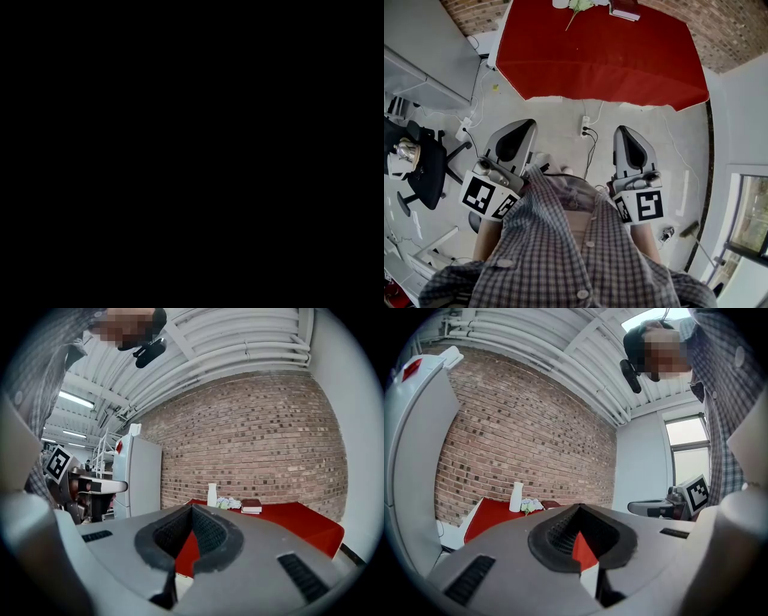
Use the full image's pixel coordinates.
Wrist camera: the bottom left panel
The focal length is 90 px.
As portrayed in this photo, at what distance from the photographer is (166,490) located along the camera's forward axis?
4.381ft

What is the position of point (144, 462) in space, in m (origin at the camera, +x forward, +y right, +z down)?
(1.080, -0.600, 0.020)

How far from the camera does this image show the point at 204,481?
3.486 ft

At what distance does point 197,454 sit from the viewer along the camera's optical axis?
1150 millimetres

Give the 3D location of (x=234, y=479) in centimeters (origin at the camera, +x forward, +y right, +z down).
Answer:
(90.9, 45.7, 19.0)

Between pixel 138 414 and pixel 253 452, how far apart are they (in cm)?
272.9

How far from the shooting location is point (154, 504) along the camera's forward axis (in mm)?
1181

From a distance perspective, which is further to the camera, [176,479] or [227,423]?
[176,479]

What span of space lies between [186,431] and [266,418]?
3.357 feet

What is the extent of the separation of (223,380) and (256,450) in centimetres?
114.9

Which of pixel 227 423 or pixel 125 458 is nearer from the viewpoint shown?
pixel 125 458

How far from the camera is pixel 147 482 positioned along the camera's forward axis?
111.6 centimetres

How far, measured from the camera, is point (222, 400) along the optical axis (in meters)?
1.054

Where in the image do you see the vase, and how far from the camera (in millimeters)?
(212, 495), 800 millimeters

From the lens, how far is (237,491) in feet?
2.870

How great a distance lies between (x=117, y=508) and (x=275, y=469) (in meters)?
1.922

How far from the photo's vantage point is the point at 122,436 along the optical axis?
8.120 feet

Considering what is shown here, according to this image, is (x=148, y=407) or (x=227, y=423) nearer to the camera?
(x=227, y=423)
